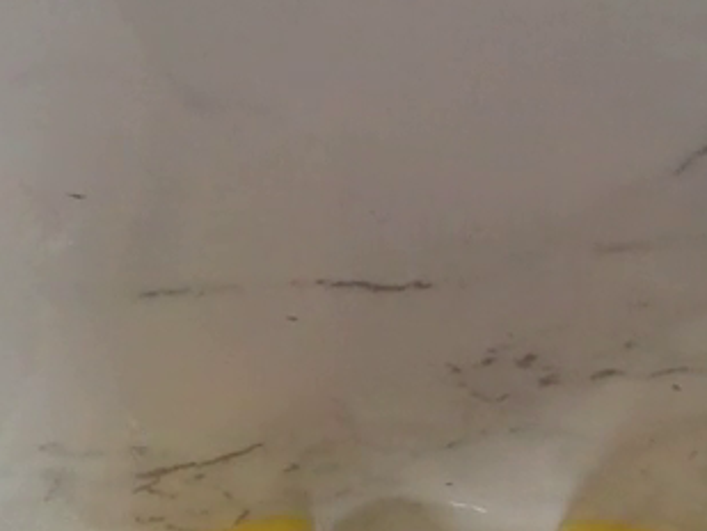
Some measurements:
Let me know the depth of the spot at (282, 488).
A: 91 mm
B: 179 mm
A: 91 mm
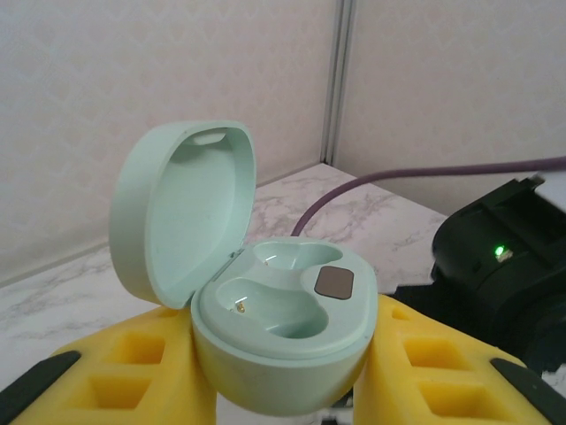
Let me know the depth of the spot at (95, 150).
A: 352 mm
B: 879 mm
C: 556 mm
C: 556 mm
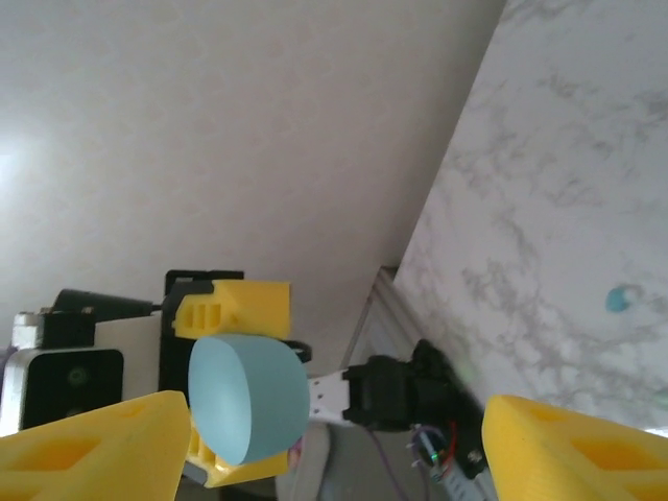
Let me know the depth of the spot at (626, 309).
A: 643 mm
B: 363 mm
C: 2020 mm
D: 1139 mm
B: 363 mm
